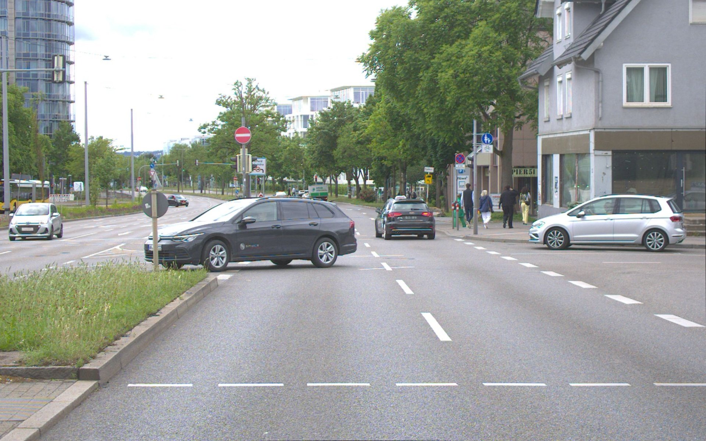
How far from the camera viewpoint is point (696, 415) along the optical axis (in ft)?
29.1

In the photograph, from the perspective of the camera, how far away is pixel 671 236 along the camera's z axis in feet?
112

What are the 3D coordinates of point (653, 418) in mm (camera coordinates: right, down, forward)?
(2104, 1397, 8759)

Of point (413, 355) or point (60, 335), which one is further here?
point (413, 355)

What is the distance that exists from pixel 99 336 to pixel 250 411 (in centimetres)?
265

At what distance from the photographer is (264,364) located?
1128 centimetres

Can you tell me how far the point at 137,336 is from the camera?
12.1m

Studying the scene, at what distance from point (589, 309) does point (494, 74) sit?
137ft

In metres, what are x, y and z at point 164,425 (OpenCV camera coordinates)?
(-1.24, 1.39, 8.40)

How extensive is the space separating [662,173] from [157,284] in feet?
121

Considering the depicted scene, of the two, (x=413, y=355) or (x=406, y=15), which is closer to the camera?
(x=413, y=355)

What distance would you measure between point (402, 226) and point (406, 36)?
21191 mm

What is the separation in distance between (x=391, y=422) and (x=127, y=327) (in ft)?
14.1

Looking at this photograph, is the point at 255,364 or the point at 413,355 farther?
the point at 413,355

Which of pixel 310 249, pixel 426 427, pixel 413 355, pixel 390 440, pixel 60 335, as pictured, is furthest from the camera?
pixel 310 249

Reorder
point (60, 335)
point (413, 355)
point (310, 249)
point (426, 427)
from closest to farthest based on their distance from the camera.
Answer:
1. point (426, 427)
2. point (60, 335)
3. point (413, 355)
4. point (310, 249)

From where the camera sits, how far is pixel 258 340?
13.1 meters

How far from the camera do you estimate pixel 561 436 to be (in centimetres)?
813

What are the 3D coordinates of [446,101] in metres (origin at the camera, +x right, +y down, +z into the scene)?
(4.60, -5.42, 60.25)

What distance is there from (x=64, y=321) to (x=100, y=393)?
1.82 metres

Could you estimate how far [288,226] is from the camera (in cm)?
2539

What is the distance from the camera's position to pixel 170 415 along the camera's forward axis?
8.70m

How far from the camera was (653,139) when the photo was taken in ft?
143
